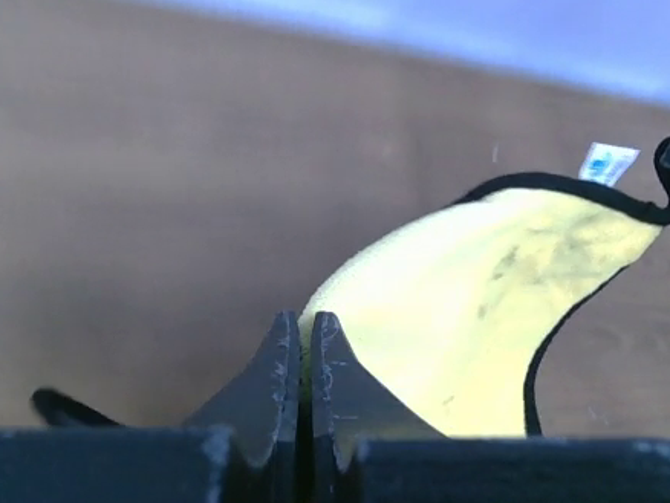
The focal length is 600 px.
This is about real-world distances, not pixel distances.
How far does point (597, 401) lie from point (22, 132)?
0.42 m

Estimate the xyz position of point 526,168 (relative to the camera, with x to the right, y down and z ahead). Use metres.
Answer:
(0.158, -0.069, 0.495)

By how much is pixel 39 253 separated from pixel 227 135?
0.15 metres

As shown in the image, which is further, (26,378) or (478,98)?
(478,98)

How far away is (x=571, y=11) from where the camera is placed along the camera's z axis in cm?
52.5

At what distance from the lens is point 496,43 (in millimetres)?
546

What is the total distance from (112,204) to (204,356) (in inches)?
4.37

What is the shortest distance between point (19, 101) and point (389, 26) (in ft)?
1.00

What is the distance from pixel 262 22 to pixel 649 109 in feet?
1.28

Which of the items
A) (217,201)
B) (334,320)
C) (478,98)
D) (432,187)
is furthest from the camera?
(478,98)

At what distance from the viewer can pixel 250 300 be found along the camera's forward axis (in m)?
0.36

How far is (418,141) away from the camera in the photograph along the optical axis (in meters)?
0.47

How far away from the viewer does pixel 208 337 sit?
34.3 centimetres

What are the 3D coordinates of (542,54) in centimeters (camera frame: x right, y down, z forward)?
(19.4, -18.6, 56.3)

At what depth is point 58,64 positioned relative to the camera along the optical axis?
0.39 metres

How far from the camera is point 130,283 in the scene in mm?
342

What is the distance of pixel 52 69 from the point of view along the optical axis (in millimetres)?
387

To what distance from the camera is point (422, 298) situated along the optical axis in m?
0.17

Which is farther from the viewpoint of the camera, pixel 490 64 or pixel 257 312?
pixel 490 64

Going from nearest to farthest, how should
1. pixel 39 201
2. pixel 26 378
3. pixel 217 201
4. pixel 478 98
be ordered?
pixel 26 378 < pixel 39 201 < pixel 217 201 < pixel 478 98

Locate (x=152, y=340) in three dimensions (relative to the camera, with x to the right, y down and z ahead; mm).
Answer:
(-104, 50, 332)

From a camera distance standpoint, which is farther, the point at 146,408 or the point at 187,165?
the point at 187,165

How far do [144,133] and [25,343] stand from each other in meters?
0.15
